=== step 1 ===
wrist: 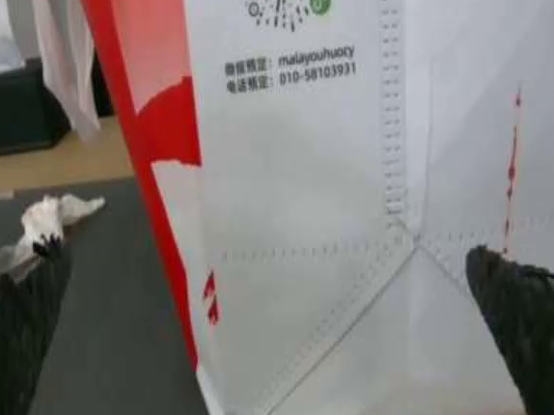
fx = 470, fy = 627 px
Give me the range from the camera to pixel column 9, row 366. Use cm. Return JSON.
{"value_cm": 8.4}
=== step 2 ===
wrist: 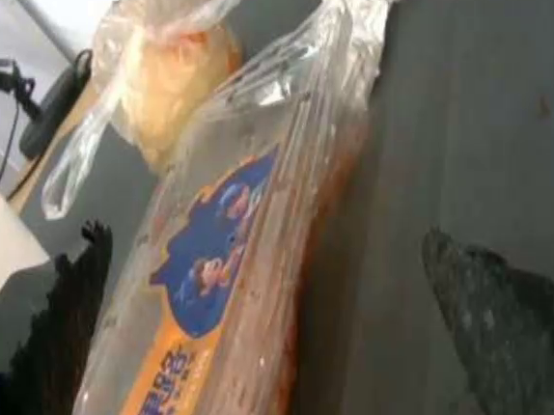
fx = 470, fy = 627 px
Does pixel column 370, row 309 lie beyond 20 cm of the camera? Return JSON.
{"value": false}
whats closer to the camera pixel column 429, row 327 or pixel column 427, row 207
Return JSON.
{"value": "pixel column 429, row 327"}
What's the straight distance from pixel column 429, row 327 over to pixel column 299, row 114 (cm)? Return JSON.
{"value_cm": 7.1}
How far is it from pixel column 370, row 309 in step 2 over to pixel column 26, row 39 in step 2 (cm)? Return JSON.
{"value_cm": 95.8}
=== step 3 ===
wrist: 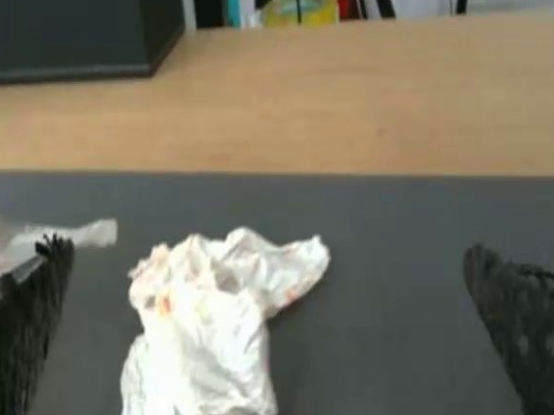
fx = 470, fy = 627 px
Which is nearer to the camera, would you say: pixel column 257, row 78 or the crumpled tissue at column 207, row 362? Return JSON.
{"value": "crumpled tissue at column 207, row 362"}
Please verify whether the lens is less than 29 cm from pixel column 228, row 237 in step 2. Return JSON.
{"value": true}
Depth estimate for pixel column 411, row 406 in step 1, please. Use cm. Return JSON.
{"value_cm": 25.9}
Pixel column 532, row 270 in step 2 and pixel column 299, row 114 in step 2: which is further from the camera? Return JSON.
{"value": "pixel column 299, row 114 in step 2"}
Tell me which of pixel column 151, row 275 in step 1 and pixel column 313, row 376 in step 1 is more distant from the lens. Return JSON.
{"value": "pixel column 151, row 275 in step 1"}
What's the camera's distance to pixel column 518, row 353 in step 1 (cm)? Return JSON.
{"value_cm": 10.7}
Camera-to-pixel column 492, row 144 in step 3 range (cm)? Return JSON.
{"value_cm": 28.6}
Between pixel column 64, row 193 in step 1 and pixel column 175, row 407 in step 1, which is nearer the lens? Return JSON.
{"value": "pixel column 175, row 407 in step 1"}
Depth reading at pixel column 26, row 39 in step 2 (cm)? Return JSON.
{"value_cm": 90.1}
